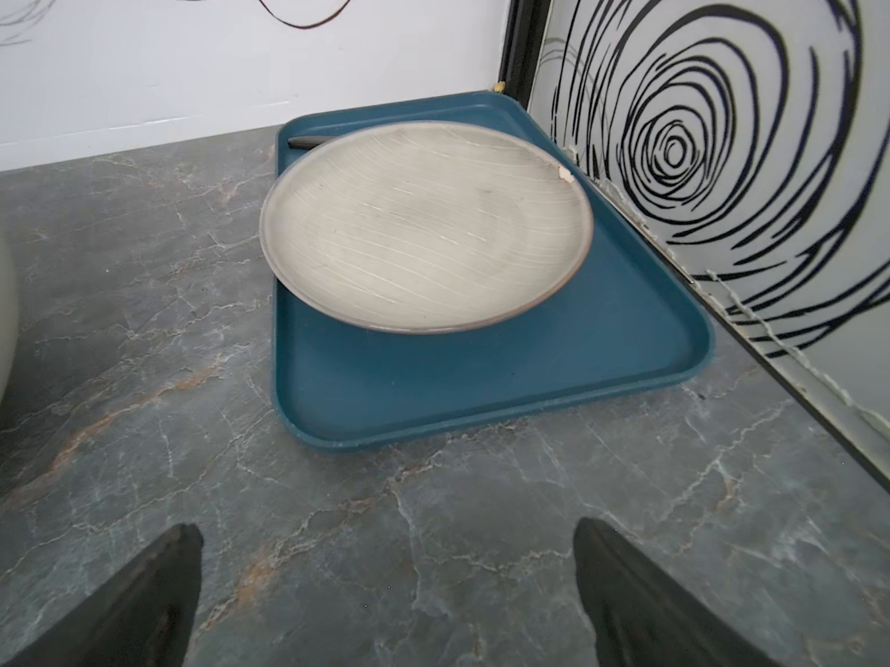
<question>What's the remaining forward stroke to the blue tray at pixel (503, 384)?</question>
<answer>97 millimeters</answer>
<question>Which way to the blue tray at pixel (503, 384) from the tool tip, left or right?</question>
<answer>right</answer>
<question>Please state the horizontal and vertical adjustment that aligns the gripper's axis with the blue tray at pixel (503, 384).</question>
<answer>right 56 millimeters and down 24 millimeters</answer>
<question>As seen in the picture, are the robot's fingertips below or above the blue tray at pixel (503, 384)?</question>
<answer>below</answer>
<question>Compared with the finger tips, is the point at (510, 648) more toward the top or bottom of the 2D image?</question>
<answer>bottom</answer>
